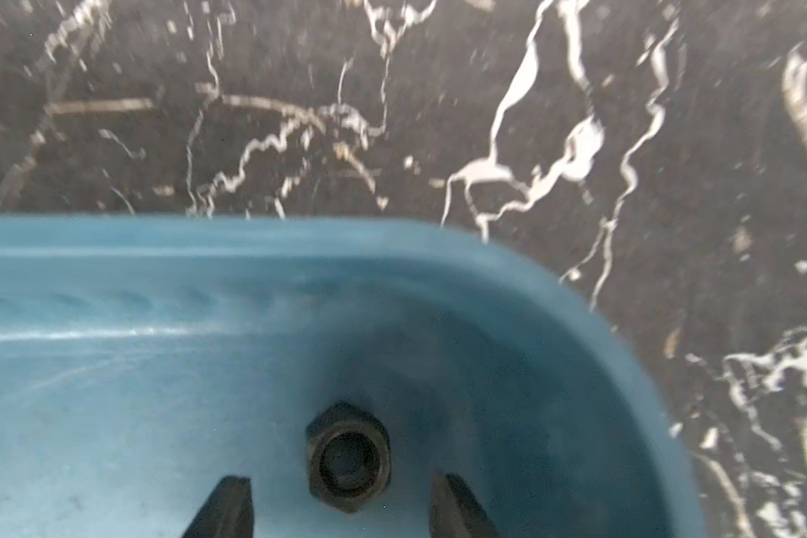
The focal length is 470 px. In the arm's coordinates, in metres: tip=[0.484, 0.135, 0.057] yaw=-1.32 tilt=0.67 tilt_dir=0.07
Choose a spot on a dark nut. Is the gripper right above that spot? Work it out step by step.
Dark nut: at (346, 437)
Where the gripper would land: (331, 464)
Gap right in the picture ≈ 0.005 m
Gap up in the picture ≈ 0.006 m
Picture right, in the arm's axes = (cos(yaw), sin(yaw)) = (cos(-1.32), sin(-1.32)) = (0.248, -0.969)
Picture up, in the arm's axes = (-sin(yaw), cos(yaw)) = (0.969, 0.248)
Move = gap right × picture right + gap up × picture up = 0.005 × (0.248, -0.969) + 0.006 × (0.969, 0.248) = (0.007, -0.003) m
Goal = tip + move = (0.484, 0.135) + (0.007, -0.003) = (0.491, 0.132) m
Length of the move = √(0.007² + (-0.003)²) = 0.008 m
Lined up (within 0.02 m)? 0.008 < 0.02, so yes
